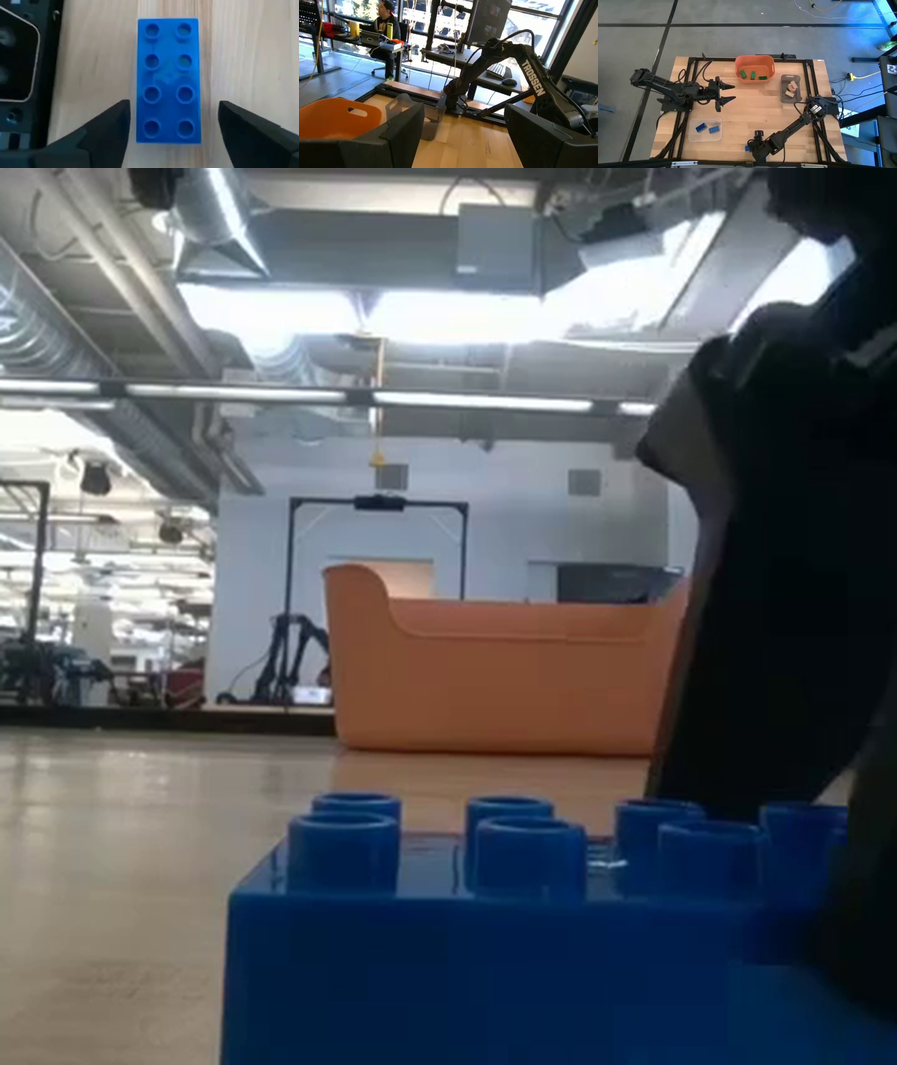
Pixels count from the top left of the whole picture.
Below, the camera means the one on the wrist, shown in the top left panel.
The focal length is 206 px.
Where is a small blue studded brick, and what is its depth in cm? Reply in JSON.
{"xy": [168, 80], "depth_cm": 9.9}
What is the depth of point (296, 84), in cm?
11.7
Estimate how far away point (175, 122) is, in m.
0.10
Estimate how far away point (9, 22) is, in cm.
9.1
